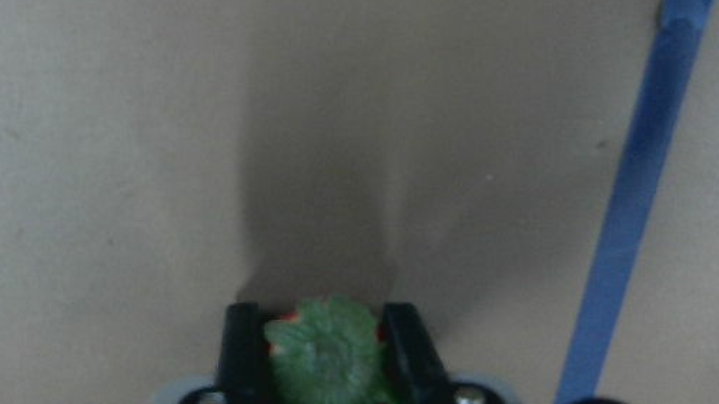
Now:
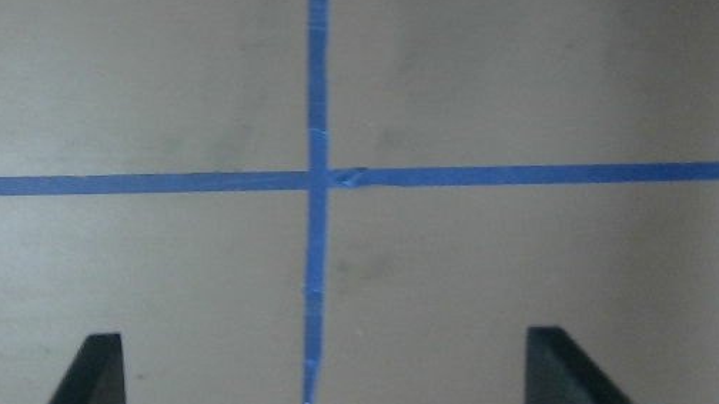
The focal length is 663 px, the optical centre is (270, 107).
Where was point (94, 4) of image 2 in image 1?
out of view
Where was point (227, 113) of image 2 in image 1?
out of view
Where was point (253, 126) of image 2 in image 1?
out of view
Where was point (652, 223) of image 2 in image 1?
[379, 57]
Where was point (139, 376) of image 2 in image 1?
out of view
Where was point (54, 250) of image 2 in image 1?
out of view
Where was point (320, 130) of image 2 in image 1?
out of view
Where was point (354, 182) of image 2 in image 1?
out of view
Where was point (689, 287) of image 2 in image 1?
[469, 223]
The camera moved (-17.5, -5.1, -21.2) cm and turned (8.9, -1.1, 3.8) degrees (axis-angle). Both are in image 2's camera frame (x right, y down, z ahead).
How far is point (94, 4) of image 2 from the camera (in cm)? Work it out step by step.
Match in image 1: out of view, so can't triangulate
Estimated depth ≈ 31.3 cm
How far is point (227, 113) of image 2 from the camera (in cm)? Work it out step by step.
Match in image 1: out of view, so can't triangulate
Estimated depth ≈ 32.6 cm
